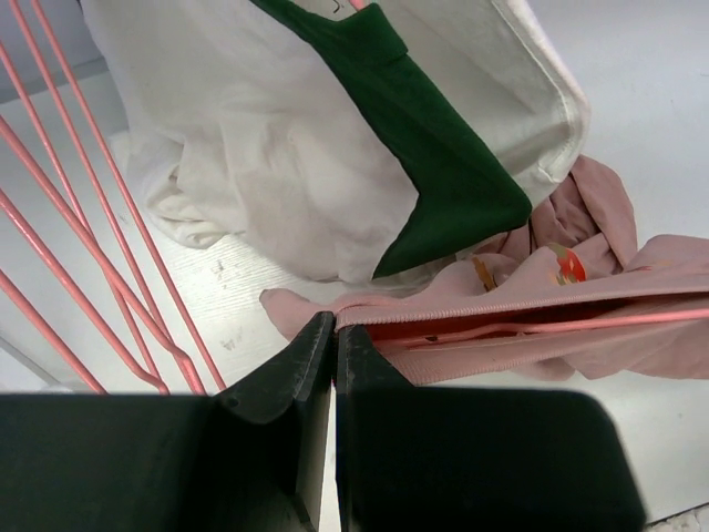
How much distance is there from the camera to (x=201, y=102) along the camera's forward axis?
46.0cm

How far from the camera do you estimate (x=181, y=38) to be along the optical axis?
0.365 meters

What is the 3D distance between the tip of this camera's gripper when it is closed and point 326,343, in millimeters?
35

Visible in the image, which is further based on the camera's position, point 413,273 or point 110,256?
point 110,256

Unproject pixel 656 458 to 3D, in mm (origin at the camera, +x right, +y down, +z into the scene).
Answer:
(335, 203, 468)

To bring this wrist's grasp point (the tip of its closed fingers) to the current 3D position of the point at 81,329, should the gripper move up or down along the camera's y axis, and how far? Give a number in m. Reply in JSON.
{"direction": "down", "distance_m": 0.049}

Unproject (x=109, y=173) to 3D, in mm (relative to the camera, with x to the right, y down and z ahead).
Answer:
(-294, -121, 524)

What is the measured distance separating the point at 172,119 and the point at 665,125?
1.899ft

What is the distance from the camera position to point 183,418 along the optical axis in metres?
0.039

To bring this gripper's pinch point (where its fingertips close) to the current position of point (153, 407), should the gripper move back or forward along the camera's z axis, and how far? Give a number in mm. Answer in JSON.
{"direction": "back", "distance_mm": 113}

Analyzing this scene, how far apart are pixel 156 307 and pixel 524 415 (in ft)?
1.725

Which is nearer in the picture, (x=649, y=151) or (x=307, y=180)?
(x=307, y=180)

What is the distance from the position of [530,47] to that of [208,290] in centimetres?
40.2

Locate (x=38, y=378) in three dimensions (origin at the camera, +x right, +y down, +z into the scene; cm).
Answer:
(-34.3, 11.6, 47.1)

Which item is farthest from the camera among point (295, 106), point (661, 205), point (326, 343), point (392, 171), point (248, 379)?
point (661, 205)

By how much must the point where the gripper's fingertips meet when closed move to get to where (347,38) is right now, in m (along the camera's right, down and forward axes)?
(0.004, -0.128, 0.055)

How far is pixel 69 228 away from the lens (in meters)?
0.515

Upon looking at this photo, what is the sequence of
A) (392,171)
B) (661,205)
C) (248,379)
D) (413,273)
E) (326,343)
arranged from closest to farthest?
(248,379) < (326,343) < (392,171) < (413,273) < (661,205)

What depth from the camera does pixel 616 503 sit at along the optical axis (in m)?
0.029

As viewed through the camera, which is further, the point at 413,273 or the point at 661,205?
the point at 661,205

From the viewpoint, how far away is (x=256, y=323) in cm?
49.7

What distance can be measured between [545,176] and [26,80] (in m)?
0.621

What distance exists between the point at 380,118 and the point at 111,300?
0.407 metres

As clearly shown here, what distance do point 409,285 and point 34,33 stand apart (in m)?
0.507

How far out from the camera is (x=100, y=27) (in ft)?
1.210

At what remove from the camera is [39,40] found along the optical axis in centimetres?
49.5

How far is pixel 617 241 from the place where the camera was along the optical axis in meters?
0.460
